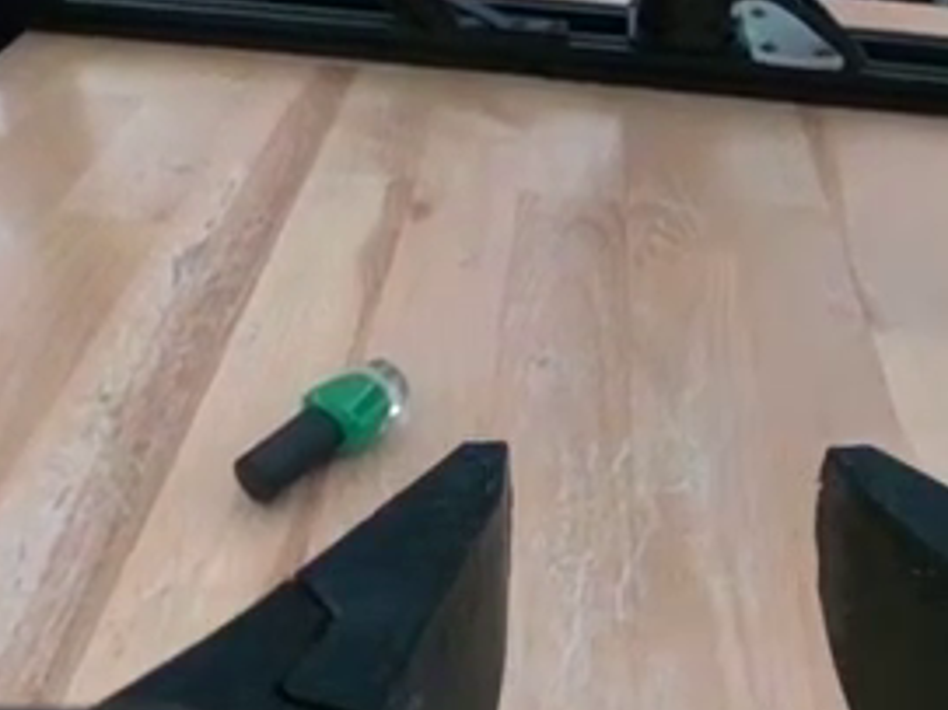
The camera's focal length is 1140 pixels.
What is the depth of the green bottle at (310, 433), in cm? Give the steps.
Physical size ~ 6.2 cm
Endpoints: (236, 475), (404, 382)
Size in the image = sqrt((404 - 236)**2 + (475 - 382)**2) = 192 px
Depth = focal length * physical size / size in the image = 1140 * 6.2 / 192 = 36.8 cm
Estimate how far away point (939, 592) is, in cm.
7.8
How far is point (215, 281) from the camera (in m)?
0.43
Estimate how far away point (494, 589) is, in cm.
9.1
